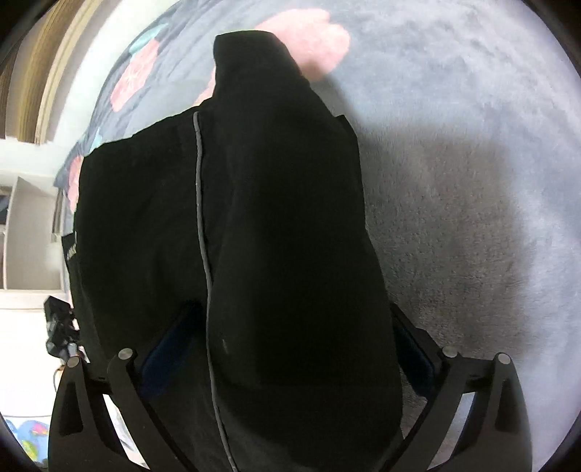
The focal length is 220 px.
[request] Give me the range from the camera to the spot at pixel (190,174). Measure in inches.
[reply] approx. 5.5 in
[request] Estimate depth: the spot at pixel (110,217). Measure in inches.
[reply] approx. 5.0 in
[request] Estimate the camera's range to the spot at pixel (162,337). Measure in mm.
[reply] approx. 77 mm
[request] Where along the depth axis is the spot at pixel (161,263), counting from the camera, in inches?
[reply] approx. 4.8 in
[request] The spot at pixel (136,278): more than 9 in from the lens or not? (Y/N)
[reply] N
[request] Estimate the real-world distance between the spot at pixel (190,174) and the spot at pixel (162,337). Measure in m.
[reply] approx. 0.108 m
